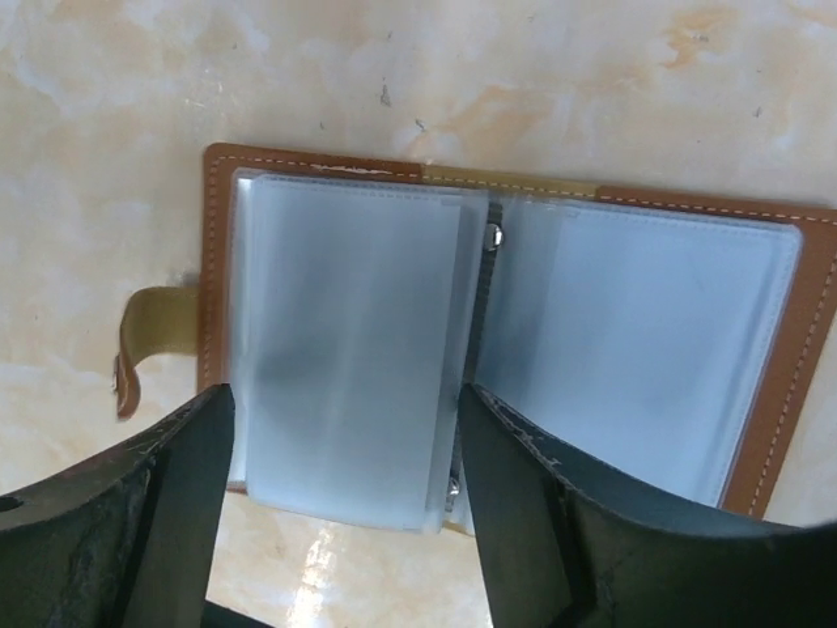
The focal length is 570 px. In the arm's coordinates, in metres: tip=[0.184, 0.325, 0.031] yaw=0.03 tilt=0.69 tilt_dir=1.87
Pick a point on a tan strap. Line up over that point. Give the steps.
Tan strap: at (158, 327)
Where the gripper would land: (349, 390)
Gap right in the picture ≈ -0.058 m
Gap up in the picture ≈ 0.014 m
Picture right, in the arm's axes = (cos(yaw), sin(yaw)) = (cos(0.03), sin(0.03)) = (1.000, 0.030)
Picture up, in the arm's axes = (-sin(yaw), cos(yaw)) = (-0.030, 1.000)
Move = gap right × picture right + gap up × picture up = -0.058 × (1.000, 0.030) + 0.014 × (-0.030, 1.000) = (-0.058, 0.012) m
Goal = tip + move = (0.184, 0.325) + (-0.058, 0.012) = (0.126, 0.337) m
Length of the move = √((-0.058)² + 0.012²) = 0.059 m
Lined up to begin with (within 0.02 m)? 0.059 ≥ 0.02, so no
